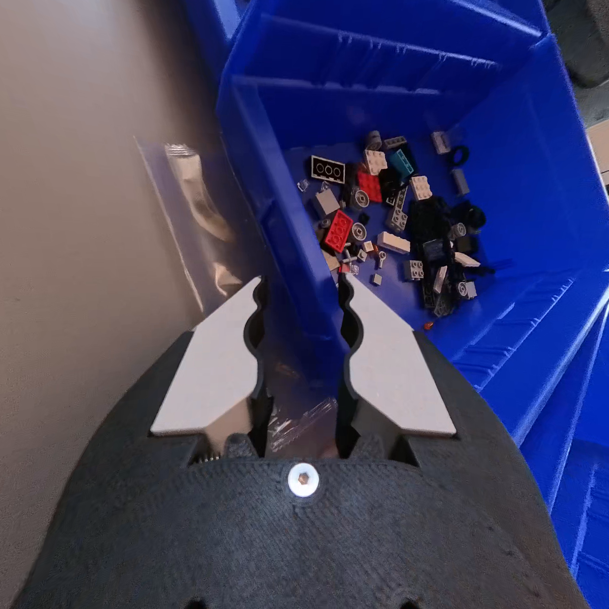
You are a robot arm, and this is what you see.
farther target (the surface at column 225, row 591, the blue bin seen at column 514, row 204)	the blue bin seen at column 514, row 204
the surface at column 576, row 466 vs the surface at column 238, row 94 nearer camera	the surface at column 238, row 94
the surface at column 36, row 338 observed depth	116 mm
